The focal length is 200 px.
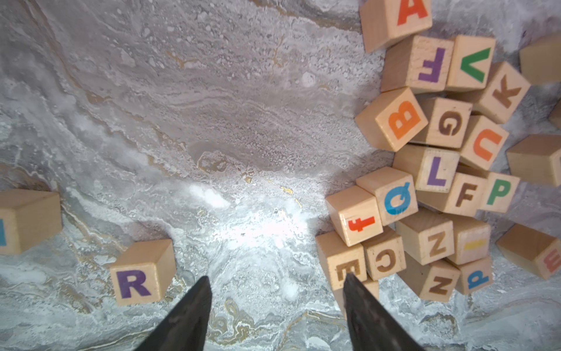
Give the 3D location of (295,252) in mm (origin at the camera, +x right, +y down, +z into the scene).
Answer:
(16, 67, 178)

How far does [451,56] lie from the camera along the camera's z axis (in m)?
0.131

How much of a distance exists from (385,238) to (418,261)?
0.041 meters

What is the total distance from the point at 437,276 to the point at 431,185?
7.8 cm

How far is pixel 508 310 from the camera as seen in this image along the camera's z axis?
0.749 ft

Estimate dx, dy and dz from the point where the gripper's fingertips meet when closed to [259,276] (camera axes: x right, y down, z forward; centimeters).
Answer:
(-1.8, 3.7, 8.3)

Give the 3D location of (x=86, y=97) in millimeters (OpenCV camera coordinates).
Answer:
(-130, -48, 133)

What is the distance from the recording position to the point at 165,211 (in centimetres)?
15.6

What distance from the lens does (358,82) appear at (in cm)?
15.4

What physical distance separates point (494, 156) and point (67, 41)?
0.306 m

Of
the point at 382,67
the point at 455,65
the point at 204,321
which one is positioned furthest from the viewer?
the point at 382,67

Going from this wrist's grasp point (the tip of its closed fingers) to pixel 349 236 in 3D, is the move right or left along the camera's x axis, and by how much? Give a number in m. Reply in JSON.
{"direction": "right", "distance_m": 0.052}

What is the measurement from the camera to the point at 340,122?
0.519 ft

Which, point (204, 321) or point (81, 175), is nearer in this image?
point (204, 321)

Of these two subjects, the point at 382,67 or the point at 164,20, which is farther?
the point at 382,67

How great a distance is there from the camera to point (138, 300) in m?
0.137

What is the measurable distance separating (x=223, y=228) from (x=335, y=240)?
0.309 ft

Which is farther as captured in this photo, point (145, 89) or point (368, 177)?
point (368, 177)

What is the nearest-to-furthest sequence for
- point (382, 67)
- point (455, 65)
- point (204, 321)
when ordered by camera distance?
1. point (204, 321)
2. point (455, 65)
3. point (382, 67)

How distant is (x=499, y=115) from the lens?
14.1 cm

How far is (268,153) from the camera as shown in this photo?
0.513ft

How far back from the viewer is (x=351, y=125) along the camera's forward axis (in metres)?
0.160

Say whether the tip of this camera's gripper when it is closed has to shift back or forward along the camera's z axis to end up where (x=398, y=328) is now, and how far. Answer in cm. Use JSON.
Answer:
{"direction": "back", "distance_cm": 3.2}

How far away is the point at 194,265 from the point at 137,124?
11.4cm

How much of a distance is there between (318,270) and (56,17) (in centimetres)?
25.7

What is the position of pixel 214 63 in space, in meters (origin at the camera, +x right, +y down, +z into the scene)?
(-0.045, -0.072, 0.139)

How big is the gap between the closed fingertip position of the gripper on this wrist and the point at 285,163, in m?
0.086
